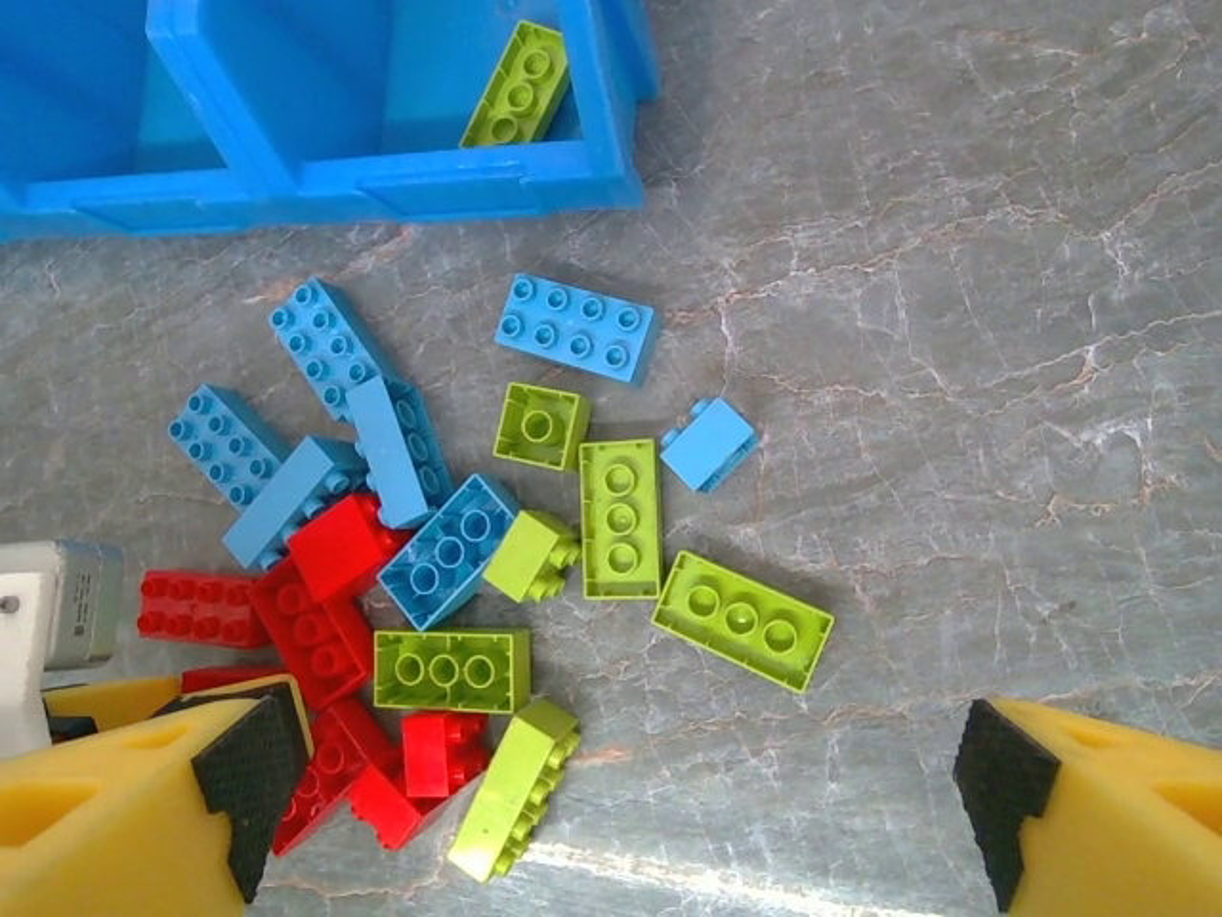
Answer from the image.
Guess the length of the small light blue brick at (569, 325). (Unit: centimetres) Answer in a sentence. The true length of the small light blue brick at (569, 325), not its pixel size, is 7 centimetres.
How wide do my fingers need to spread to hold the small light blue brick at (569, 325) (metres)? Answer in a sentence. Measured across, the small light blue brick at (569, 325) comes to 0.03 metres.
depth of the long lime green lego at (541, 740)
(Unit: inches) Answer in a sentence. The long lime green lego at (541, 740) lies at roughly 11 inches from the camera.
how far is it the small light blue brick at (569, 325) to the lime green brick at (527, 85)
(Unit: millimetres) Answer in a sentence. The small light blue brick at (569, 325) and the lime green brick at (527, 85) sit about 112 millimetres from each other.
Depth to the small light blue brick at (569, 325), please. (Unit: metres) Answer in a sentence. The depth of the small light blue brick at (569, 325) is 0.31 metres.
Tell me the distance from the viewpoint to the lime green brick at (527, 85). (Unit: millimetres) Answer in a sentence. The camera is separated from the lime green brick at (527, 85) by 327 millimetres.
